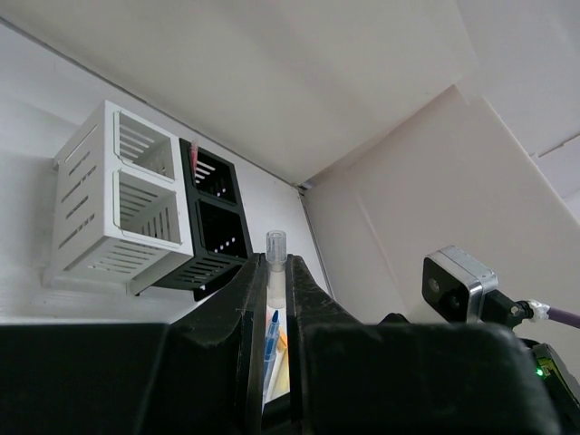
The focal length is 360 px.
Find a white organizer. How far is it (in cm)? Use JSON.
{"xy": [121, 233], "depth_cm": 34.7}
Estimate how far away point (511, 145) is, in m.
0.788
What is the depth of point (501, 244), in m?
0.757
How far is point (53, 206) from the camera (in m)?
0.443
